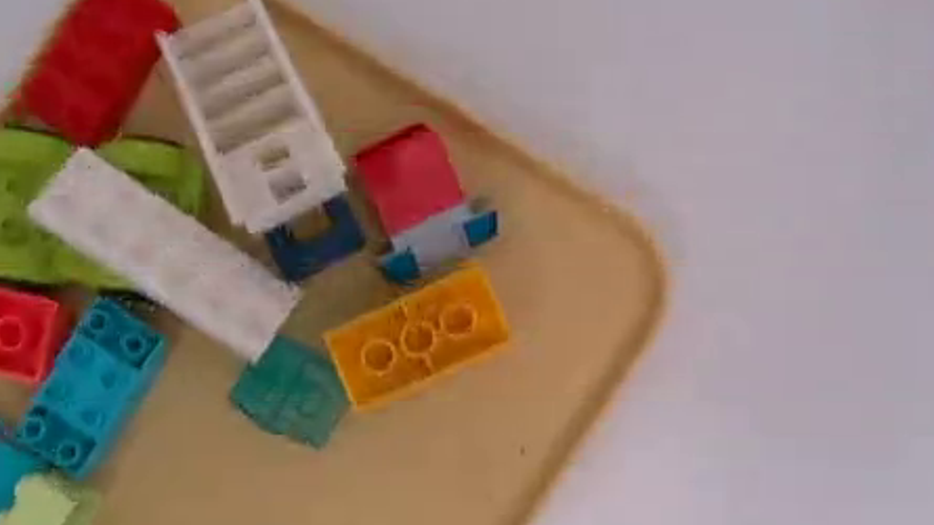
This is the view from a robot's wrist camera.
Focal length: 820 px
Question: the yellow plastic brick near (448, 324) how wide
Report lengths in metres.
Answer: 0.032 m

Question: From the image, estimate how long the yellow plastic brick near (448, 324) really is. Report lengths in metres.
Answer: 0.063 m

